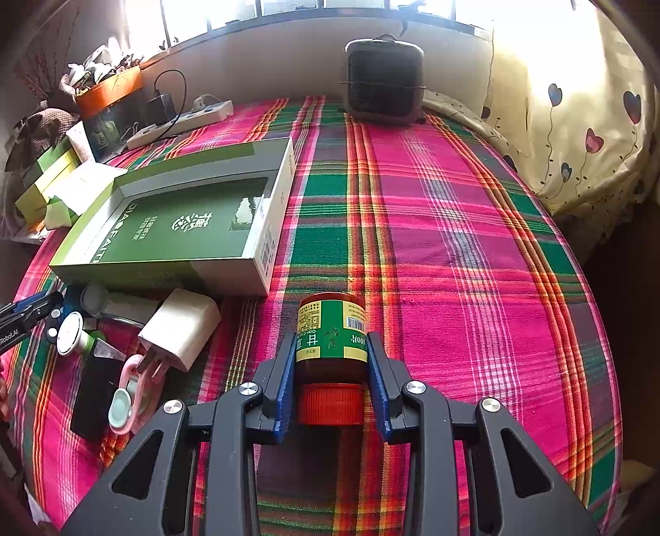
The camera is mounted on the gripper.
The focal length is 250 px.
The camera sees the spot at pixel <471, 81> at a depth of 35.2 cm.
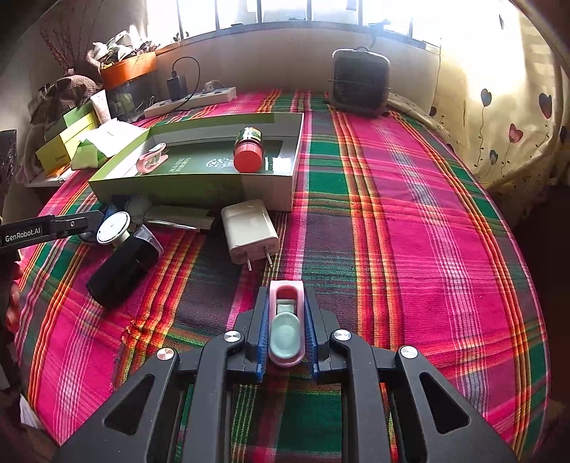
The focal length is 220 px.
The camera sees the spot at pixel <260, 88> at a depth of 53.2 cm.
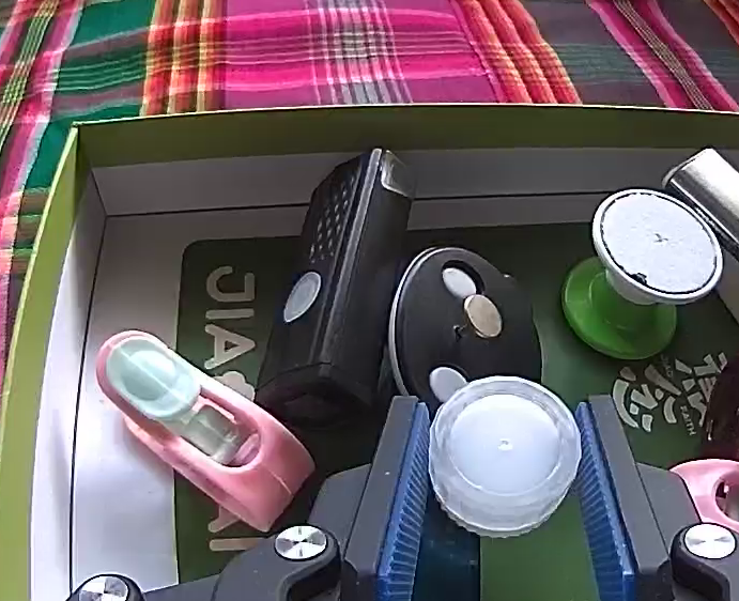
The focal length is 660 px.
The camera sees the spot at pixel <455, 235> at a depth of 18.6 cm.
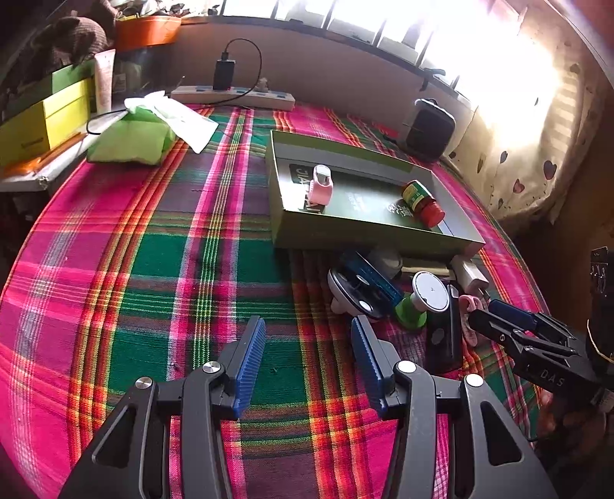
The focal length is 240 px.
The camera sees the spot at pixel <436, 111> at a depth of 36.9 cm.
